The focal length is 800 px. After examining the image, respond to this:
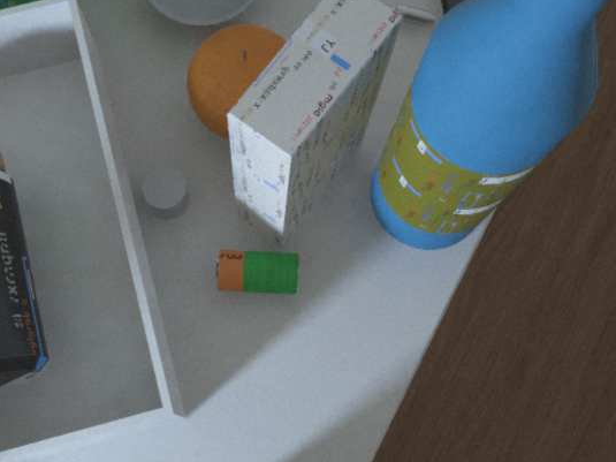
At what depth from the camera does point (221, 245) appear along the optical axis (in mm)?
521

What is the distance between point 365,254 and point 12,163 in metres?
0.243

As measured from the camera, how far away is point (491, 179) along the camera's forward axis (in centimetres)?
39.0

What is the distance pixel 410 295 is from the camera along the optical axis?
20.46 inches

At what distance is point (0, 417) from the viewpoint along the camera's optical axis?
481 millimetres

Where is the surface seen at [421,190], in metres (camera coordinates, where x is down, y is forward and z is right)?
(-0.022, 0.434, 0.061)

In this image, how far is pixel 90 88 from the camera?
46.4 cm

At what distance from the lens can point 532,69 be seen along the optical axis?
317 millimetres

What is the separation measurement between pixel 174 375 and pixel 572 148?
100.2 centimetres

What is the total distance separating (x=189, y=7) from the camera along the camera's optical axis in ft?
1.839

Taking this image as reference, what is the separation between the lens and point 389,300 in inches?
20.40

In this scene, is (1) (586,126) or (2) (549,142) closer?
(2) (549,142)

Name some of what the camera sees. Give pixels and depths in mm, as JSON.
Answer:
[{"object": "battery", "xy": [258, 272], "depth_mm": 492}, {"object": "box", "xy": [310, 110], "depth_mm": 366}]

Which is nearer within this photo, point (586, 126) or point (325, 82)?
point (325, 82)

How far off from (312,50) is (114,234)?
0.690 feet

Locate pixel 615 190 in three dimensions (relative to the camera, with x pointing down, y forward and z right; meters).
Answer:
(-0.064, 1.307, 0.489)

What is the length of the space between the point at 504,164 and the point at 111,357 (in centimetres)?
27.0
